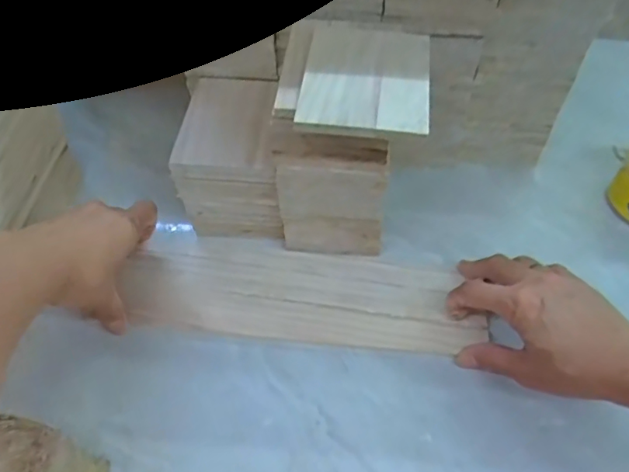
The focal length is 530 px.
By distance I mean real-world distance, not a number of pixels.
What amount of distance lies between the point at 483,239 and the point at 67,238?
1.193ft

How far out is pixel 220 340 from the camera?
44.8 centimetres

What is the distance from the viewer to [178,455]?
15.59 inches

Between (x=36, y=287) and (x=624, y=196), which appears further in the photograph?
(x=624, y=196)

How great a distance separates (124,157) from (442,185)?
1.103ft

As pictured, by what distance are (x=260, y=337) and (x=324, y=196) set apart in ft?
0.429

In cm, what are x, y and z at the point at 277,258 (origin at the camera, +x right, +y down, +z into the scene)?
(-3.4, 2.0, 48.8)

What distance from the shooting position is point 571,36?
0.446 m

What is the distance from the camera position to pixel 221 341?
447 millimetres

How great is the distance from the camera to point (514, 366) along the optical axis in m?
0.385

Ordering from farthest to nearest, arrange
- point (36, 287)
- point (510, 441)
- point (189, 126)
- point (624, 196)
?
1. point (624, 196)
2. point (189, 126)
3. point (510, 441)
4. point (36, 287)

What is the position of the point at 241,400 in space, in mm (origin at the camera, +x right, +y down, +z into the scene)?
(-58, 130, 419)

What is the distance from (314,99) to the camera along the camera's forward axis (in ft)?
1.180

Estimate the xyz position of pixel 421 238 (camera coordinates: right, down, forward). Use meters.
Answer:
(0.102, 0.003, 0.510)

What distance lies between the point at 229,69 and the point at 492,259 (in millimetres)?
293

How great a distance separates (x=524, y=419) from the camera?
0.411 m

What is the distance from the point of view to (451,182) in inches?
21.30

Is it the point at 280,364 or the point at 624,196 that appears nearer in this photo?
the point at 280,364

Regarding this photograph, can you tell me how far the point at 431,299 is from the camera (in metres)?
0.460

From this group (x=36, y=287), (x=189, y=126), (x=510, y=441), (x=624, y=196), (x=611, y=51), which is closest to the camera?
(x=36, y=287)

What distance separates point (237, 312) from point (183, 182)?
0.396ft

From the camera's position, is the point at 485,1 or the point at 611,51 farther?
the point at 611,51

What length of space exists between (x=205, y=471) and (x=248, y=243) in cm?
19.9
